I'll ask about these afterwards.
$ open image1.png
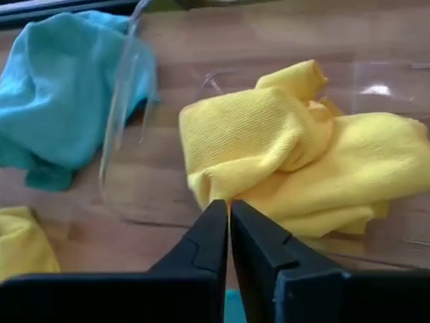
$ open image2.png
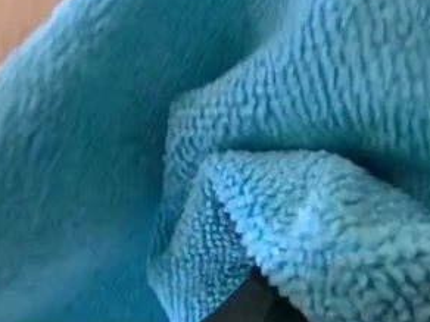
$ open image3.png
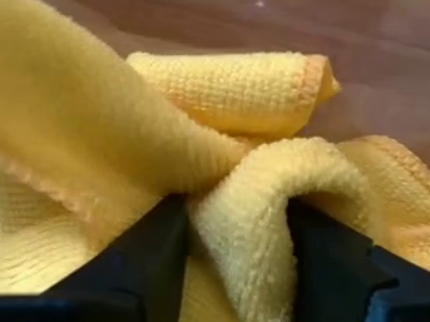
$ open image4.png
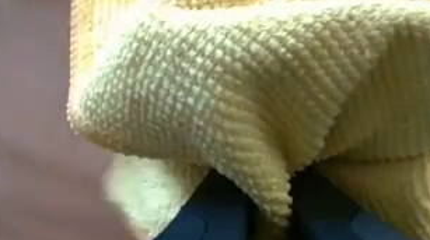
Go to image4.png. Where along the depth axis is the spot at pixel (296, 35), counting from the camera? Approx. 76 millimeters.
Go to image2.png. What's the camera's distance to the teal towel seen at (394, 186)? Approx. 74 millimeters.
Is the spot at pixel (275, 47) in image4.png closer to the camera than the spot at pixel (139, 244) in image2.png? Yes.
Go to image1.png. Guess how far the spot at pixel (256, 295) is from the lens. Approx. 73 millimeters.
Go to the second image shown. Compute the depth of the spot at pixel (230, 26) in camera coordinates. Approx. 89 millimeters.
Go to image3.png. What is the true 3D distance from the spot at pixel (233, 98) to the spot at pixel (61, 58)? Approx. 41 millimeters.
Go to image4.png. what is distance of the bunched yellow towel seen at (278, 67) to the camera Approx. 77 millimeters.
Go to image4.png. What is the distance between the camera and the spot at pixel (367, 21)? Approx. 76 millimeters.
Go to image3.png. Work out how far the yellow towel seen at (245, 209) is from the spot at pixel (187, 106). Approx. 32 millimeters.
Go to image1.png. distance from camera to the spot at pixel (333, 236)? Approx. 242 millimeters.
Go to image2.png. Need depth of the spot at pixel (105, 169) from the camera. Approx. 97 millimeters.
